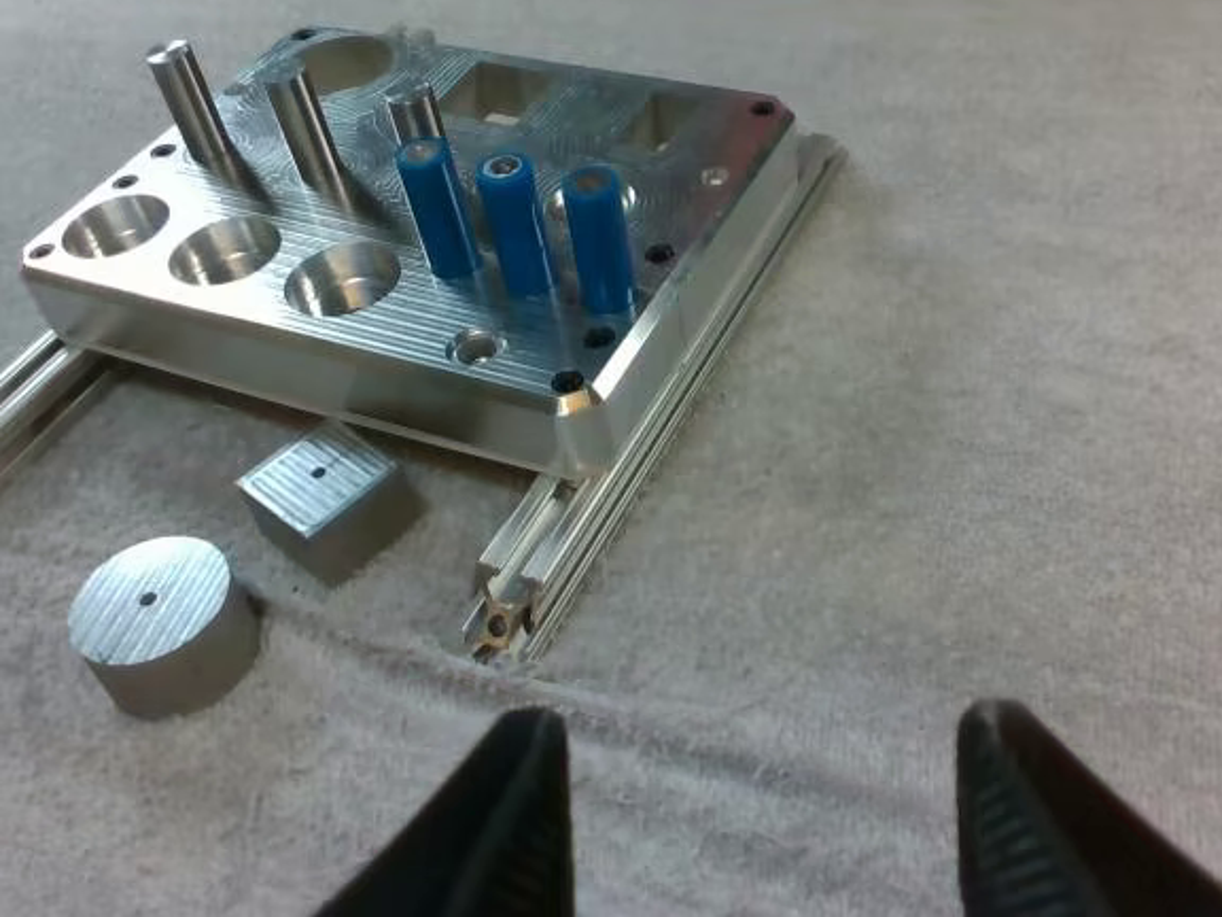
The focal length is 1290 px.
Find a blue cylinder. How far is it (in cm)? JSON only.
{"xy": [427, 168], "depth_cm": 41.4}
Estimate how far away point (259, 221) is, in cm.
48.6
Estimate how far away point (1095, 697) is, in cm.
37.5
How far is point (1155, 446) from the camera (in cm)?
44.1
